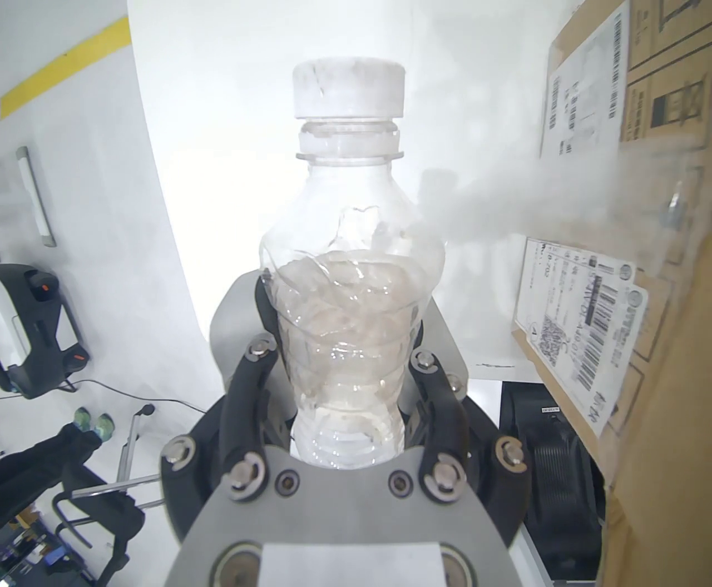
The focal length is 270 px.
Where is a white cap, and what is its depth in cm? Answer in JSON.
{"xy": [335, 86], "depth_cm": 6.9}
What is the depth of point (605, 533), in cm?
10.7
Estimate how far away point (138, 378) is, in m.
1.424
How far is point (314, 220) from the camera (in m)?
0.084
